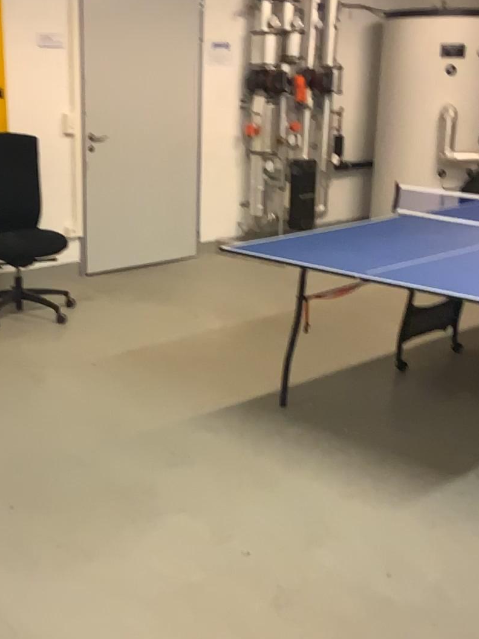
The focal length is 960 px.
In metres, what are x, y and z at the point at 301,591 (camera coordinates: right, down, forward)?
(0.19, 0.82, 2.93)

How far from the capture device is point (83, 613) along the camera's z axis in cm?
275

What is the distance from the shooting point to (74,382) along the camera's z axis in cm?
469

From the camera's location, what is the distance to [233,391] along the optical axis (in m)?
4.67

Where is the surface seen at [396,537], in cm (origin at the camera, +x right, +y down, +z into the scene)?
(53, 74, 329)

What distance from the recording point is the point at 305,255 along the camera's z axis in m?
4.10

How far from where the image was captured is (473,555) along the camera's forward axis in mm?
3184

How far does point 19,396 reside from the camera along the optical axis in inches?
176

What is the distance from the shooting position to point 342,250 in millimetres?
4168

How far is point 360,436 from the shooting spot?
418 centimetres

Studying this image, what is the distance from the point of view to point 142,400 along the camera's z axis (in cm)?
450
